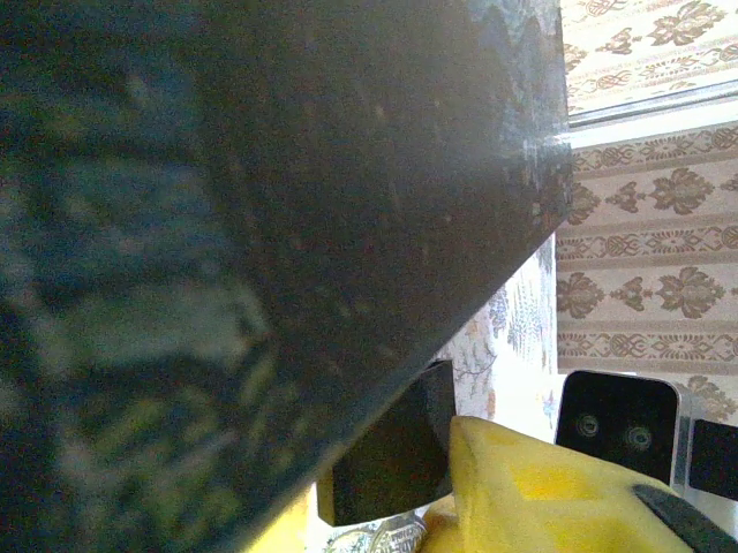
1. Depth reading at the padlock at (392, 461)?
8.7 cm
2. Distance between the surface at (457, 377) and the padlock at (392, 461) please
17.7 cm
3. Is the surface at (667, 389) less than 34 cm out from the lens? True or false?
true
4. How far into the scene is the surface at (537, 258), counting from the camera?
50.0 cm
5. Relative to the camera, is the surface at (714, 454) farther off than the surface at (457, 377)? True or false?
false
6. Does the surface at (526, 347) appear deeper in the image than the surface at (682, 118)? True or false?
false
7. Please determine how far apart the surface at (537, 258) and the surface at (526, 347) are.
11.9 cm
